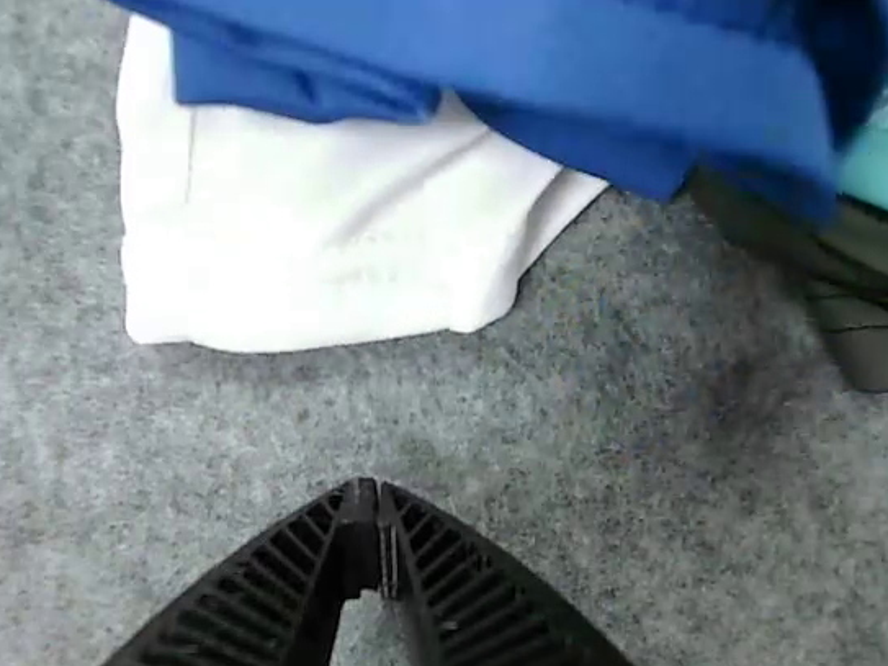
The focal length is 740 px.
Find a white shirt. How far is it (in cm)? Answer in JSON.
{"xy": [327, 241], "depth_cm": 13.7}
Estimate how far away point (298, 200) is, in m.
0.133
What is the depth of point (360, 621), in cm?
13.4
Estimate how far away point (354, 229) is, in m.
0.138
